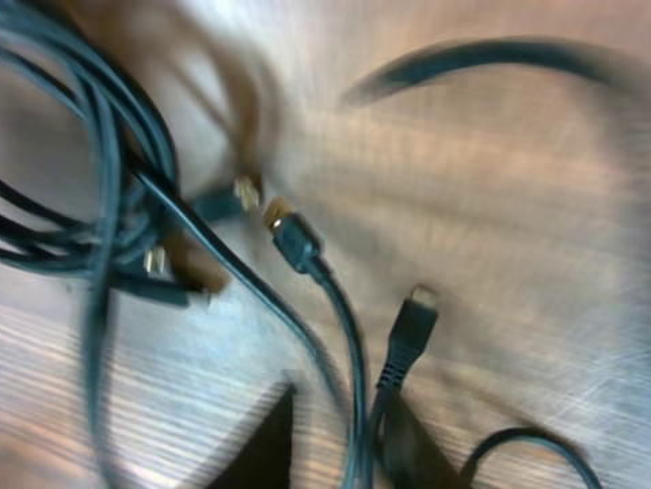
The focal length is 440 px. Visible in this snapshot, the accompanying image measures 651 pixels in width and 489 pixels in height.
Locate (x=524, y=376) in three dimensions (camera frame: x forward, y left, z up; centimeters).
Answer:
(18.6, -8.6, -5.7)

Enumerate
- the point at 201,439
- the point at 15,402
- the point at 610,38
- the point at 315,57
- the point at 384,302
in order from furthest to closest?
the point at 15,402 → the point at 201,439 → the point at 384,302 → the point at 315,57 → the point at 610,38

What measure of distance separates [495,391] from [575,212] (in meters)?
0.087

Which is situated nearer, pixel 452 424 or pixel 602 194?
pixel 602 194

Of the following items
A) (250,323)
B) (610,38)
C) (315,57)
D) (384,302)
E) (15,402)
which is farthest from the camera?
(15,402)

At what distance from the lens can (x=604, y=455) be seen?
18.8cm

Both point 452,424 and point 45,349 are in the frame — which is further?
point 45,349

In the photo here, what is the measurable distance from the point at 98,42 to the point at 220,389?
178mm

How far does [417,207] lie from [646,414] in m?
0.129

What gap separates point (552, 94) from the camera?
0.479ft

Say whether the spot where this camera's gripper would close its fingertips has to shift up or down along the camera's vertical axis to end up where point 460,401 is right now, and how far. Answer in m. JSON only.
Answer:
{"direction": "down", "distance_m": 0.038}

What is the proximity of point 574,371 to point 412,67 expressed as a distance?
13.9cm

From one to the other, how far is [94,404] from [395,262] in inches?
8.65

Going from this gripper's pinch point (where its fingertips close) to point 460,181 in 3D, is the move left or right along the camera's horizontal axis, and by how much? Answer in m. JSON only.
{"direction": "right", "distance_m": 0.048}

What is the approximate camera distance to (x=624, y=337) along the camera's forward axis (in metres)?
0.167

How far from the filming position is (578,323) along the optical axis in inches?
6.73

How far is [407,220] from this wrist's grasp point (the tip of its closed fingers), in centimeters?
9.9

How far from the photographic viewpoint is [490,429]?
0.658ft

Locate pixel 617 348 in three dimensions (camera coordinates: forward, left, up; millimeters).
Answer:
(169, -117, -41)

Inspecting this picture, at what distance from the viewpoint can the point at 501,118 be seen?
0.505 ft

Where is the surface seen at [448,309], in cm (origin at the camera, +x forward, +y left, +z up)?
(18.6, -5.3, -2.7)

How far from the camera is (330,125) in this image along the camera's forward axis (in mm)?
174

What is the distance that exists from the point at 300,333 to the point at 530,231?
0.113 m

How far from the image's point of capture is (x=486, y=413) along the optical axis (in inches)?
7.81

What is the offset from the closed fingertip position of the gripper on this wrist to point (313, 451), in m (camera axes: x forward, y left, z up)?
(0.145, 0.010, -0.078)

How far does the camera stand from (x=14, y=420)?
315 mm

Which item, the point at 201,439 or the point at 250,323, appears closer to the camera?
the point at 250,323
